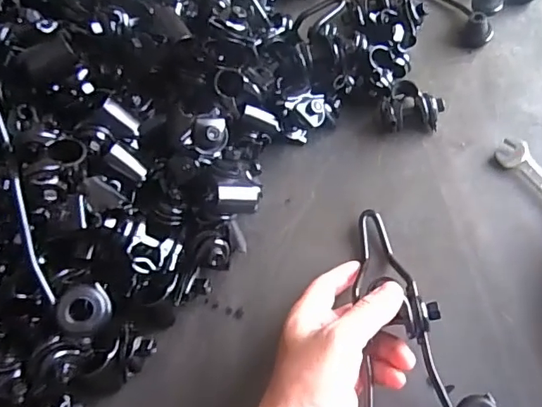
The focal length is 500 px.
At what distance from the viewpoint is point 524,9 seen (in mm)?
517

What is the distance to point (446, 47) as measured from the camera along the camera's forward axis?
0.53m

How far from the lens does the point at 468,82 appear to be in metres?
0.48

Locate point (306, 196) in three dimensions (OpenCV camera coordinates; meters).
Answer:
(0.036, -0.008, 0.469)

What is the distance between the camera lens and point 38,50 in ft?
1.37

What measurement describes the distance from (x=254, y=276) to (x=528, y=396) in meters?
0.23

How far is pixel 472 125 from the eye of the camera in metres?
0.46

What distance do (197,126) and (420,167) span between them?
20.5 centimetres

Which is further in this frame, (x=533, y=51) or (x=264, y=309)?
(x=533, y=51)

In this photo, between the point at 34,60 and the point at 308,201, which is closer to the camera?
the point at 34,60

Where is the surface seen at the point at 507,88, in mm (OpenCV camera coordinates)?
(243, -119, 471)

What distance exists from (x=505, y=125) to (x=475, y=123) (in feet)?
0.10

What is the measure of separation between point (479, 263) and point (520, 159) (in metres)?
0.11

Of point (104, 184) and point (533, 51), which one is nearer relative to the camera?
point (104, 184)

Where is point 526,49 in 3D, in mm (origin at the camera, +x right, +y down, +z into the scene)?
(276, -167, 489)

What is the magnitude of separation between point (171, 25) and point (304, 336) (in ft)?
0.93

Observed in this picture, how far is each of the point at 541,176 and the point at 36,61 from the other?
0.43 metres

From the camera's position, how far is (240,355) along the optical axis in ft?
1.38

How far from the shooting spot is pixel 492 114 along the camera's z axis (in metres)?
0.46

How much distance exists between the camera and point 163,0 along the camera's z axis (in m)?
0.46

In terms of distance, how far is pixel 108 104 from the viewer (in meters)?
0.43
